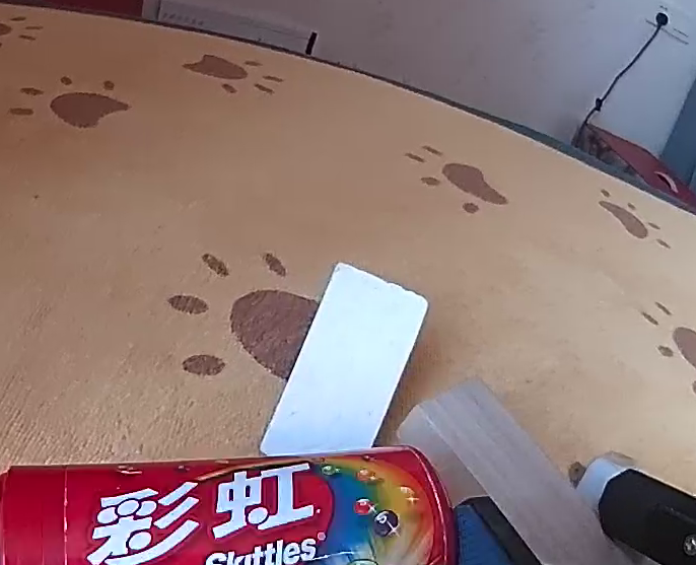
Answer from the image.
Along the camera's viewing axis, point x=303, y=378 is 0.173m out.
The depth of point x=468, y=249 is 0.298m.
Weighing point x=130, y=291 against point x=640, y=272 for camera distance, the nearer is point x=130, y=291.
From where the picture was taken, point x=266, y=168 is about 0.294m away.
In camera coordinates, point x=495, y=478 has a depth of 0.155m.
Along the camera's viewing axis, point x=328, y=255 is 0.254m out.
